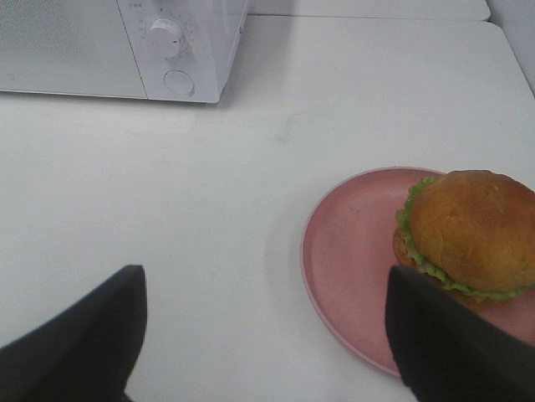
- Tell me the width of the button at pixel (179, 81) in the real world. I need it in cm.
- 3.7 cm
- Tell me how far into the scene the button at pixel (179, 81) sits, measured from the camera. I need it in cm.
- 50.5 cm
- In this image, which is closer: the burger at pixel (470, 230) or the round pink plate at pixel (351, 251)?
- the burger
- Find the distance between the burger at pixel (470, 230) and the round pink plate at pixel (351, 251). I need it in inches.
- 4.5 in
